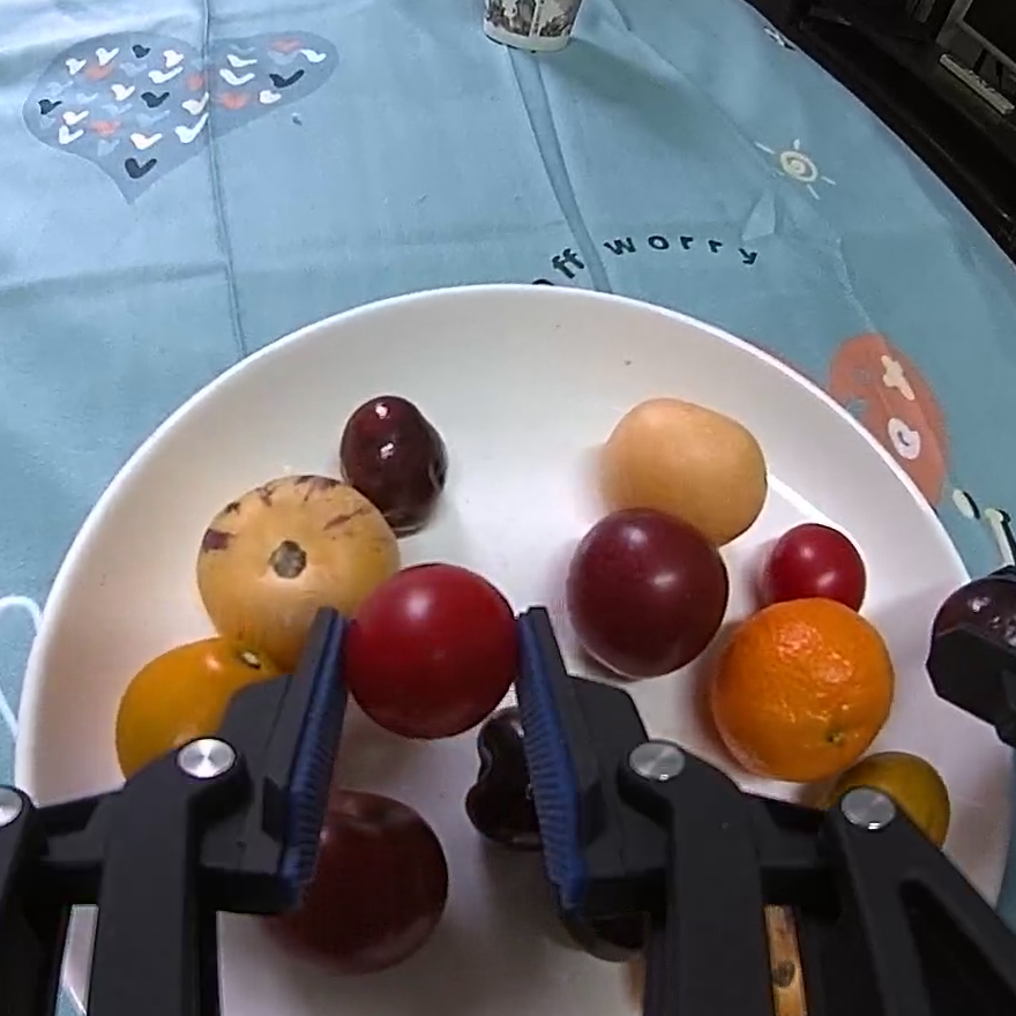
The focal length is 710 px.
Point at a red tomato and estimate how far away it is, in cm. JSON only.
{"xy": [431, 648], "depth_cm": 10.7}
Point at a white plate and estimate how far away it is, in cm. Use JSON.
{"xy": [508, 366], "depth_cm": 20.5}
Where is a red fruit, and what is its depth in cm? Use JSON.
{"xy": [373, 903], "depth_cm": 10.9}
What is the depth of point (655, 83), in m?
0.358
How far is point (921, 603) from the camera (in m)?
0.175
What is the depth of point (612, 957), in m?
0.122
